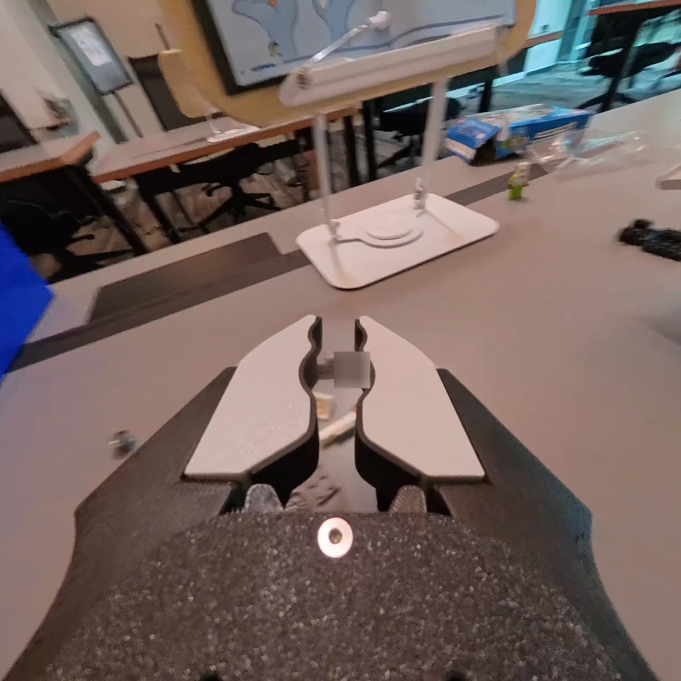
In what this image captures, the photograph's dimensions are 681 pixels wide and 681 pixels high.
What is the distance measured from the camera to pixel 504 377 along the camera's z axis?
21.1 cm

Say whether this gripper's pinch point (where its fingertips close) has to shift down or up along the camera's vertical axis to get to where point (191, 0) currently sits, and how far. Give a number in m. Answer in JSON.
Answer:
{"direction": "up", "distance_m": 0.227}

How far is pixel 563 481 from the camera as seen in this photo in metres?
0.160

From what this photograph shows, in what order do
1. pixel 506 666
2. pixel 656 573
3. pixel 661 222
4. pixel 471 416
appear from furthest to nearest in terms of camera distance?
pixel 661 222 → pixel 656 573 → pixel 471 416 → pixel 506 666

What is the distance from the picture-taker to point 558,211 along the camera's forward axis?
14.07 inches

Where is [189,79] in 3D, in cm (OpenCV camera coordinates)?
(-62.8, -108.7, 119.2)

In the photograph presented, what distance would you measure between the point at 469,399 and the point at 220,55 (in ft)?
0.952

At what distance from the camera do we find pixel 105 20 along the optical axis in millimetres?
3753

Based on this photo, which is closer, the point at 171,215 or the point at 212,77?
the point at 212,77

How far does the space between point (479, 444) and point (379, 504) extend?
119 mm

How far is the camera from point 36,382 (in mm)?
287

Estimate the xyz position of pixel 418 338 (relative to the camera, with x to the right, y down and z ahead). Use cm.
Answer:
(6.8, -0.1, 25.0)

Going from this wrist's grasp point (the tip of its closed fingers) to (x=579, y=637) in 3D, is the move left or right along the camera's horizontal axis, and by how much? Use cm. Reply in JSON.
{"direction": "right", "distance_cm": 3.4}

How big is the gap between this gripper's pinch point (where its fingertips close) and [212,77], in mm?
223

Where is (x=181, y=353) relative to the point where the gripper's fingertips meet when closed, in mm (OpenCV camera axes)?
(-157, 22, 141)

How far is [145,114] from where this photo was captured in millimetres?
4422

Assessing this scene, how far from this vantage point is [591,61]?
2.398 m

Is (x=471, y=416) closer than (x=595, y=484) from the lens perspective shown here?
Yes

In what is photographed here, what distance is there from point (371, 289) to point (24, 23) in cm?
479.6

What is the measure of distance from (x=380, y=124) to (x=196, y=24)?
96.20 inches

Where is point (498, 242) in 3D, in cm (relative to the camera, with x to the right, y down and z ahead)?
(18.4, -11.4, 33.2)

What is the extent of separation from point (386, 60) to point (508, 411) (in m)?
0.288

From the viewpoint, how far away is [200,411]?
0.077m

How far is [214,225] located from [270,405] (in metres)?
2.649

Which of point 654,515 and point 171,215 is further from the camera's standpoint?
point 171,215

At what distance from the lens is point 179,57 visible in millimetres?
1131

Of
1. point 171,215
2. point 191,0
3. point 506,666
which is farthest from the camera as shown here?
point 171,215
